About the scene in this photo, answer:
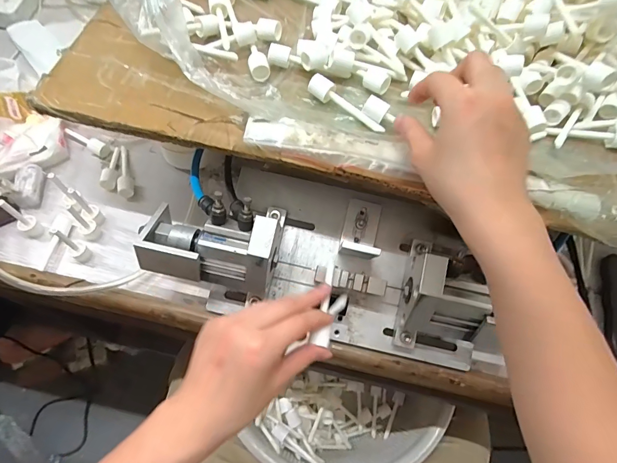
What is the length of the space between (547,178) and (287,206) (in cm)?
24.4

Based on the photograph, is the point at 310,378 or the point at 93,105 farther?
the point at 310,378

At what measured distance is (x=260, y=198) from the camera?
16.10 inches

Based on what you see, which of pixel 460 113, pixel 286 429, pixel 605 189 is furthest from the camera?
pixel 286 429

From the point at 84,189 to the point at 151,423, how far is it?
0.324m

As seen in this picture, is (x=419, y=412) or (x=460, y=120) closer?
(x=460, y=120)

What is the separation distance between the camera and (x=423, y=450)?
51.4 centimetres

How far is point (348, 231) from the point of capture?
0.399 metres

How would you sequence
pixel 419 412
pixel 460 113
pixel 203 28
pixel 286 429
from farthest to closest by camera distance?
1. pixel 419 412
2. pixel 286 429
3. pixel 203 28
4. pixel 460 113

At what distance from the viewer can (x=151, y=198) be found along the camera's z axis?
1.561 ft

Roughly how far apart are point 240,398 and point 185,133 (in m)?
0.226

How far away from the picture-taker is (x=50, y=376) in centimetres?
98.5

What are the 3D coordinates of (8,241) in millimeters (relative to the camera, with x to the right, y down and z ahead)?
(-343, 11, 426)

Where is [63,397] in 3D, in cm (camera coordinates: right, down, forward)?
(-65.2, 44.1, 99.2)

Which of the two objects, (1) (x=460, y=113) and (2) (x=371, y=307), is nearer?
(1) (x=460, y=113)

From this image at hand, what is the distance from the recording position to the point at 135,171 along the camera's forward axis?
48.0 cm

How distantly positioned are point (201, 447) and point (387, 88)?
34.0 centimetres

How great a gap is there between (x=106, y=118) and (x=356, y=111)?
0.228m

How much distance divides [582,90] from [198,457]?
447 mm

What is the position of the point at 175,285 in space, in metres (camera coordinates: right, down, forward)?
(-0.151, 0.061, 0.421)

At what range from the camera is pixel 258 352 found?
0.251 m

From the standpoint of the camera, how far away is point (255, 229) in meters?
0.335

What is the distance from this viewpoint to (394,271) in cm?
39.7
